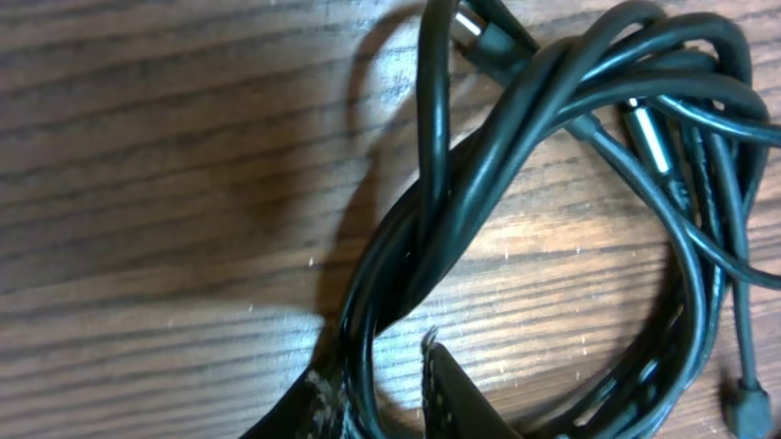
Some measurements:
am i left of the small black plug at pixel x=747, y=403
yes
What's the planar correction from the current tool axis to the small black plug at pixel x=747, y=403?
Move the gripper 0.142 m to the right and 0.062 m down.
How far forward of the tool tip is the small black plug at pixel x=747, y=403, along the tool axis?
About 0.038 m along the axis.
